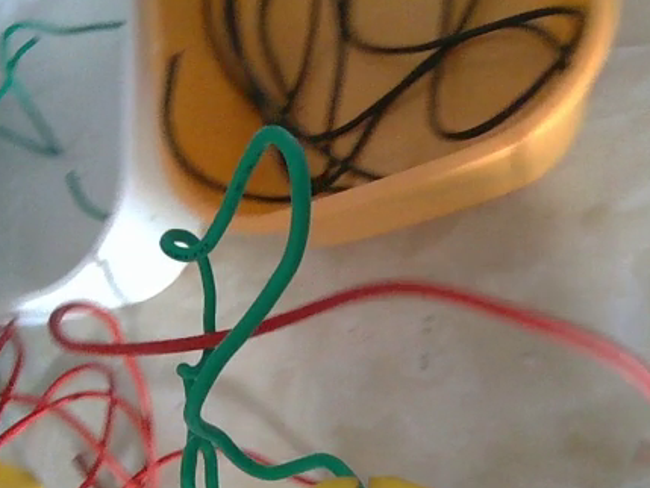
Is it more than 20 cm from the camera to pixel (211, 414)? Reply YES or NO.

YES

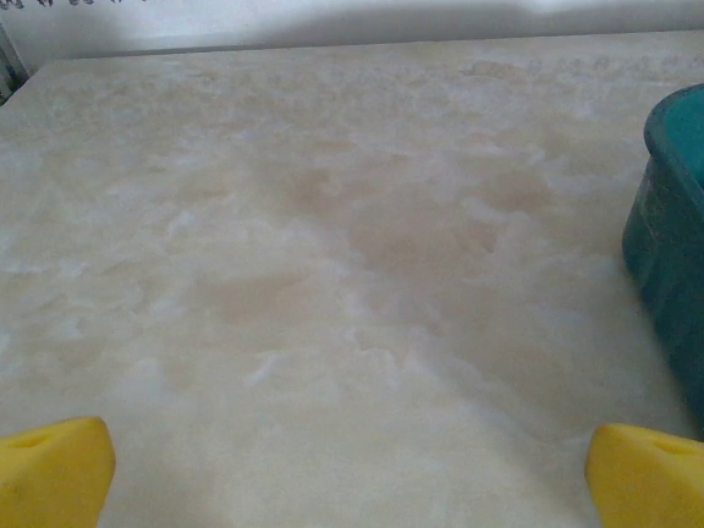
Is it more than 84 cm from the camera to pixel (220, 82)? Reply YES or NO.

NO

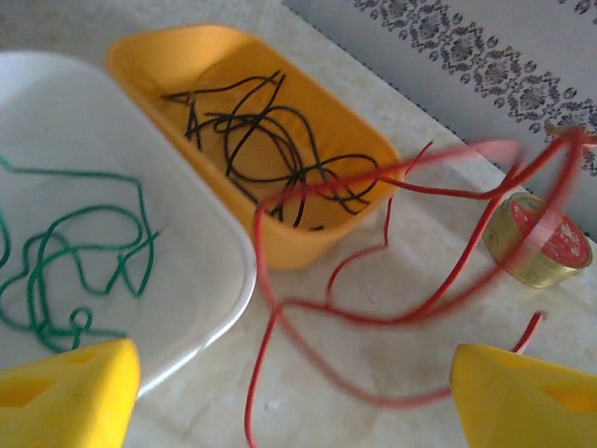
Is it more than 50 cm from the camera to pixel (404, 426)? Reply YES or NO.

NO

